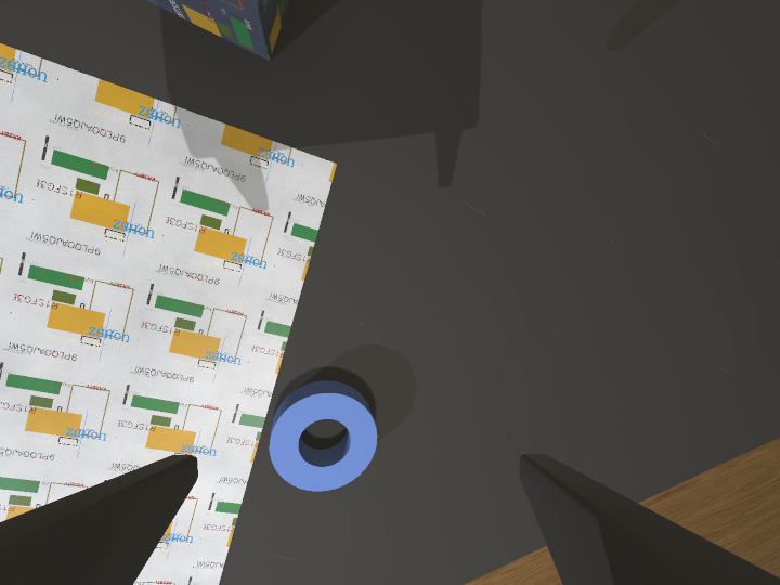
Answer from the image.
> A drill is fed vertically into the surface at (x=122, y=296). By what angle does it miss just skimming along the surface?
~90°
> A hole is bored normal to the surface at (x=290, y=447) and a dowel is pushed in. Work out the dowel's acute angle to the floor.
~90°
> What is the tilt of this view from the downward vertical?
~16°
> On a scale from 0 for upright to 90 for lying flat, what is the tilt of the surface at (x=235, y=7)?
~0°
